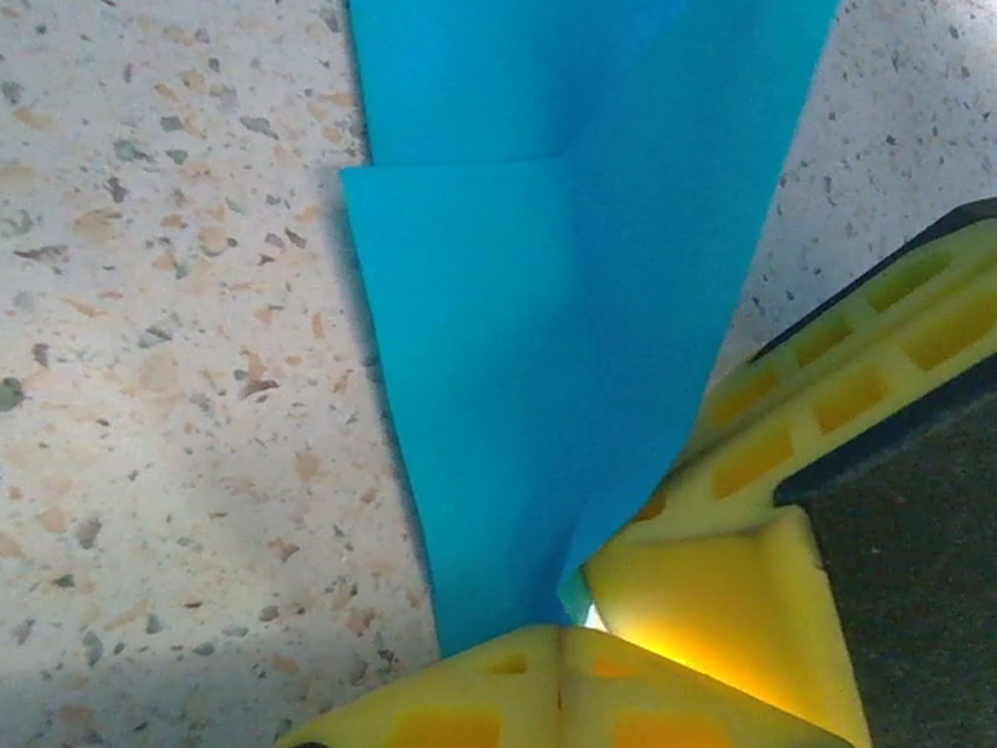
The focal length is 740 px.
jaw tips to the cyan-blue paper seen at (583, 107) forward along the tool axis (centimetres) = 5.2
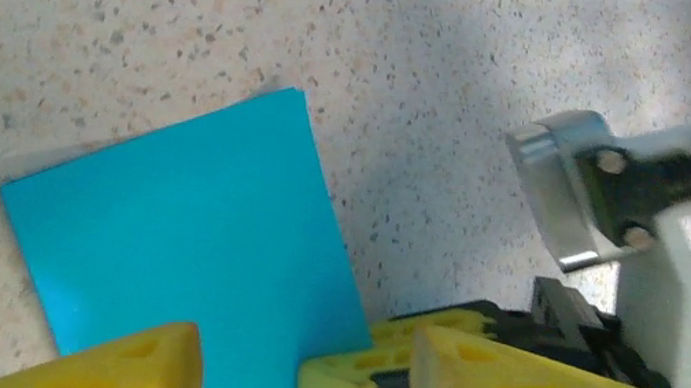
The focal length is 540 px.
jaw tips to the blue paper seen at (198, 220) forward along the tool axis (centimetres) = 6.8
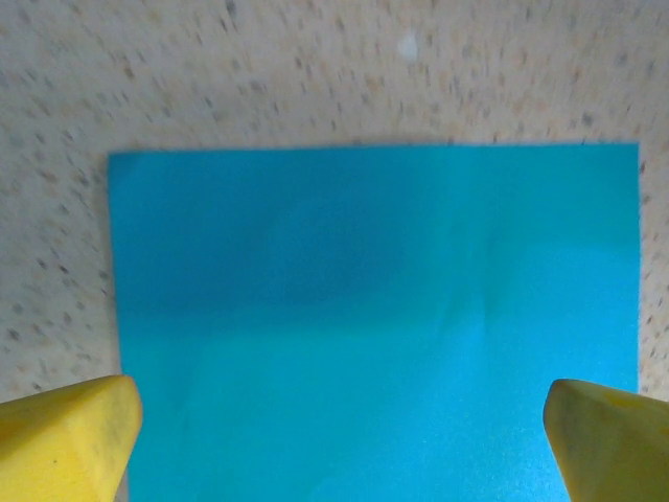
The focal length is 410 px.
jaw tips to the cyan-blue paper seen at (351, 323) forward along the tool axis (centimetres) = 5.3
